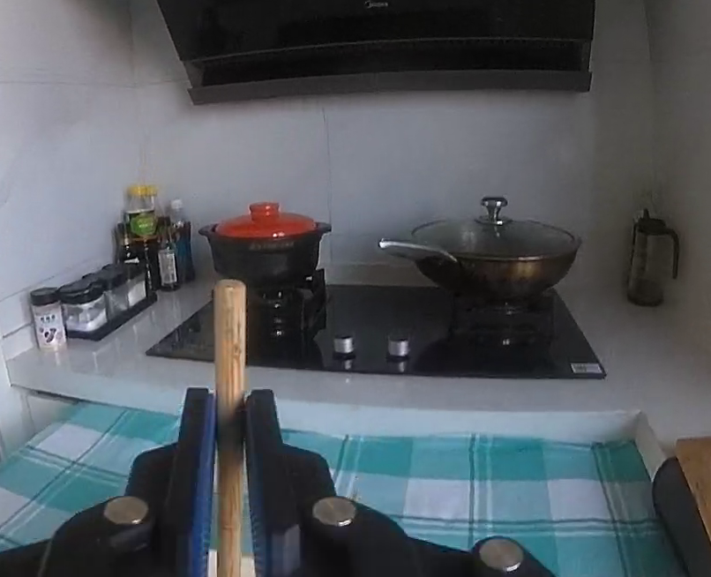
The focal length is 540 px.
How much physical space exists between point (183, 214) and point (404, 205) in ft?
1.748

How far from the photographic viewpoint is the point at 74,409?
77.3 cm

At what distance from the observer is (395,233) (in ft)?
4.085

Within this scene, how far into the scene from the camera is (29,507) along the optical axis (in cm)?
54.1

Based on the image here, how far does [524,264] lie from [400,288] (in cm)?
40.4

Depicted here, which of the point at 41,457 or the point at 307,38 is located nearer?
the point at 41,457

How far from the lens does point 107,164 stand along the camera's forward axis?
3.695ft

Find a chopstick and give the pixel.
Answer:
[228, 497]

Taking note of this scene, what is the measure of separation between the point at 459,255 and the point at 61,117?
812 millimetres

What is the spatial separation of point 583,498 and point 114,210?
1108mm

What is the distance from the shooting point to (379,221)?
4.072 feet

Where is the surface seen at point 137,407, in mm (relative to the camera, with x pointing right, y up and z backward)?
(-333, -190, -784)

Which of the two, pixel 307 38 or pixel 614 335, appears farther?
pixel 307 38

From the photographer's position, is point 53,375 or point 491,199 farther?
point 491,199

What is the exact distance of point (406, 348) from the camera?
2.776 ft

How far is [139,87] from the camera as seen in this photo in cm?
122.4

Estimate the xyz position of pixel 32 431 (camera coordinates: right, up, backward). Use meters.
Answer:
(-0.594, -0.284, -0.867)

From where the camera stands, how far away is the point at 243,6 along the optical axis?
958mm
